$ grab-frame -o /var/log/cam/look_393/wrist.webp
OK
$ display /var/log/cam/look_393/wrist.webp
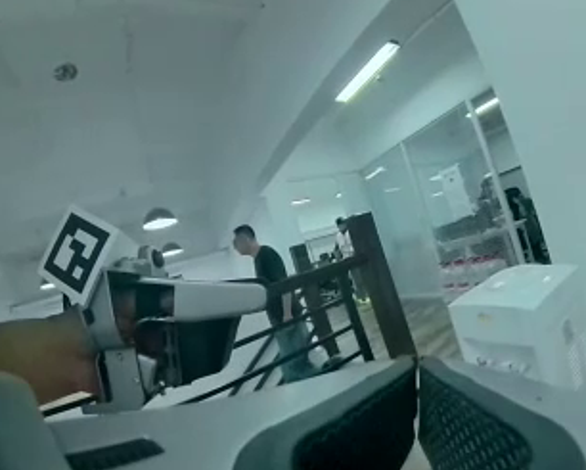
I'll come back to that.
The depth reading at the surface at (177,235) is 22 ft.
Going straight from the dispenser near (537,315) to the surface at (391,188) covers 13 ft.
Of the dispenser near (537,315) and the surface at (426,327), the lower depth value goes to the dispenser near (537,315).
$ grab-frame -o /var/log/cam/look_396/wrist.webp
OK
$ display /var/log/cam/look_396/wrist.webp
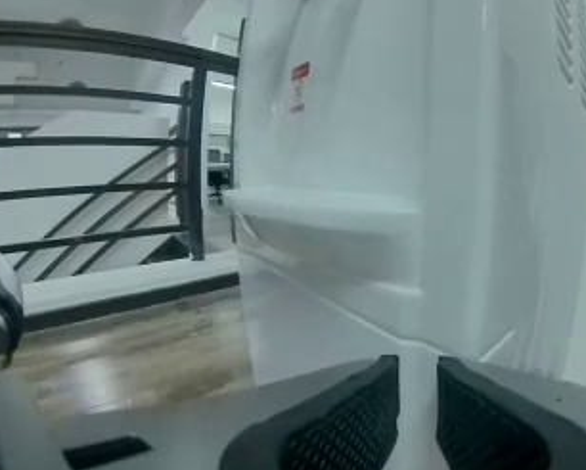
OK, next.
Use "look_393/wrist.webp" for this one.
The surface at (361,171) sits 15 ft from the camera.
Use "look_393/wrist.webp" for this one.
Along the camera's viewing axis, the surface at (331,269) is 6 ft out.
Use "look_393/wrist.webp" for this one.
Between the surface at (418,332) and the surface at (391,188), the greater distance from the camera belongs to the surface at (391,188).
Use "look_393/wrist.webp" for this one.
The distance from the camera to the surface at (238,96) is 11 ft.
